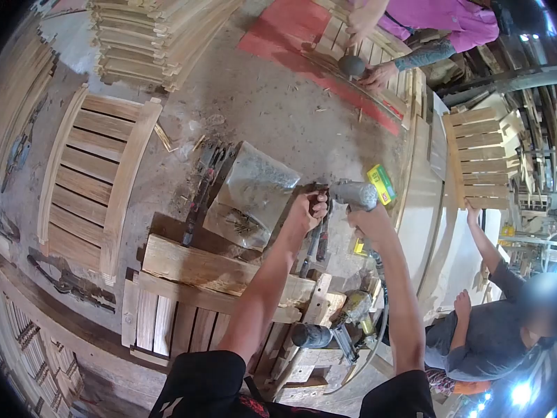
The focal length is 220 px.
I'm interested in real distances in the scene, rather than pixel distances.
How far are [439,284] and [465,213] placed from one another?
363 mm

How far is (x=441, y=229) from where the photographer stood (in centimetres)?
68.2

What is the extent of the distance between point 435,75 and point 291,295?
8.674 feet

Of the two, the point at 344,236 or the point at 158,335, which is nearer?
the point at 158,335

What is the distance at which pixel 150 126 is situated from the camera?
394 mm

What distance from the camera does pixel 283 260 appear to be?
410 millimetres

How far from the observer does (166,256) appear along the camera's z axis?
42.2cm

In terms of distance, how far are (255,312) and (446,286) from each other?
956mm

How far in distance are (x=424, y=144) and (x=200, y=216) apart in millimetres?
808

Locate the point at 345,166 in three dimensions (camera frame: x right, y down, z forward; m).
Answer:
(0.197, -0.126, 0.602)

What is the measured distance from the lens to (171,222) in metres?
0.459

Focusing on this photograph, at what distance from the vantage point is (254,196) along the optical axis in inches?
19.22

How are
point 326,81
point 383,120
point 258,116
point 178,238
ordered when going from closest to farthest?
point 178,238
point 258,116
point 326,81
point 383,120

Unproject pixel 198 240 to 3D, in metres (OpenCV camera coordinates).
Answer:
(-0.188, 0.073, 0.476)

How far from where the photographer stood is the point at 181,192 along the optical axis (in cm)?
46.6

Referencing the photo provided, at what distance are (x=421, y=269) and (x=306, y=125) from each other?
67.7cm

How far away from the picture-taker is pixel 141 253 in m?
0.438

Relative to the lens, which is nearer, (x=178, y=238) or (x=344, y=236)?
(x=178, y=238)

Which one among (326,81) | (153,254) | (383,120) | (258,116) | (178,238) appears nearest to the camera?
(153,254)

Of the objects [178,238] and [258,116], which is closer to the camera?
[178,238]

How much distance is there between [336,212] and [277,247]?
240 millimetres

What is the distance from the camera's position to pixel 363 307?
564mm

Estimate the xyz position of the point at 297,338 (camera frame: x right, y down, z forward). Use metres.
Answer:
(0.045, 0.336, 0.481)
